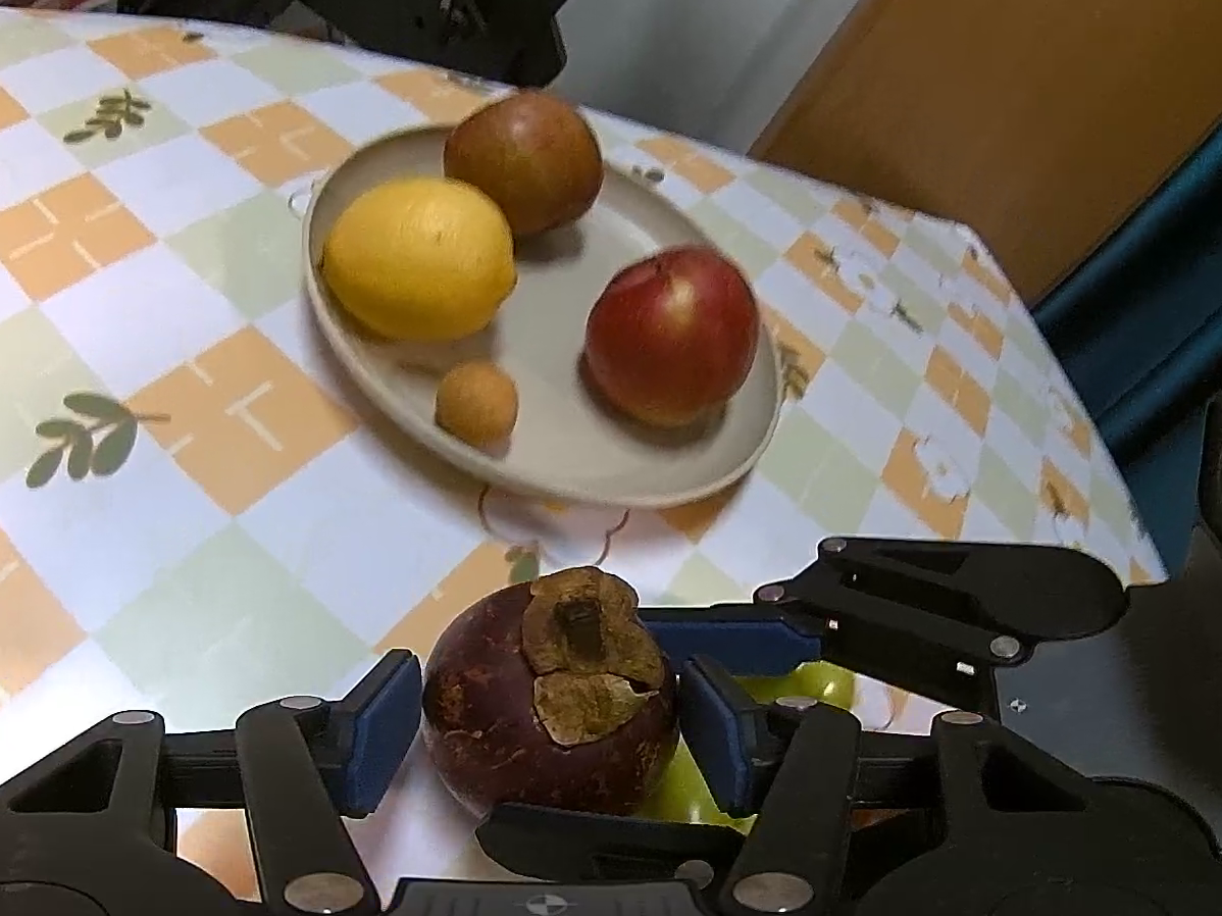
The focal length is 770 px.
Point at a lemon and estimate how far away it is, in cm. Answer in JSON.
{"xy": [418, 256], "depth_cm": 21.8}
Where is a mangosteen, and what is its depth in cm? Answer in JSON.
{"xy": [549, 702], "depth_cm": 14.2}
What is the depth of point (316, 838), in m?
0.070
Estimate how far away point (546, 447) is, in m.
0.260
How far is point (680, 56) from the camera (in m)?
1.089
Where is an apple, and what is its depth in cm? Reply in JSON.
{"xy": [673, 334], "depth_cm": 24.4}
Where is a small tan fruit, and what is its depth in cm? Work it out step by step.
Pixel: (474, 408)
Edges: (439, 383), (515, 421)
Apparent size = sqrt((515 - 439)^2 + (421 - 383)^2) = 85 px
Real size: about 2.6 cm
Depth = focal length * real size / apparent size = 770 * 2.6 / 85 = 23.6 cm
